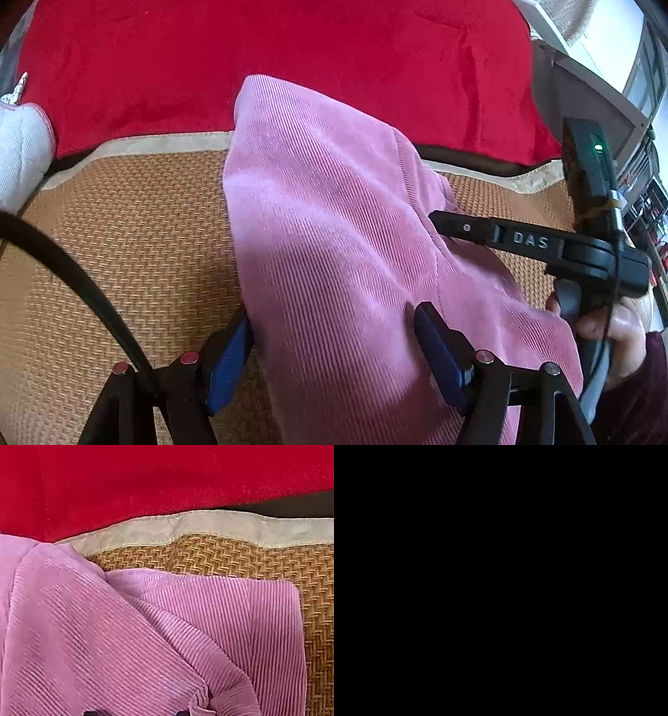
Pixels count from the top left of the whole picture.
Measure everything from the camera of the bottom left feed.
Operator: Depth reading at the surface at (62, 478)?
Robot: About 33.0 cm.
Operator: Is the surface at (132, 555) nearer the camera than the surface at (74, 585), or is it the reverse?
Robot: The surface at (74, 585) is nearer.
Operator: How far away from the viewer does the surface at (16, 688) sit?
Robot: Roughly 12.0 cm from the viewpoint.
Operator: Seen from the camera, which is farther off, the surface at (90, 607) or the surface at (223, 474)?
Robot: I'd go with the surface at (223, 474).
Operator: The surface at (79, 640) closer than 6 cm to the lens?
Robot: no
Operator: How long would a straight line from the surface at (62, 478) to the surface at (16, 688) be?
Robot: Roughly 26.9 cm in a straight line.
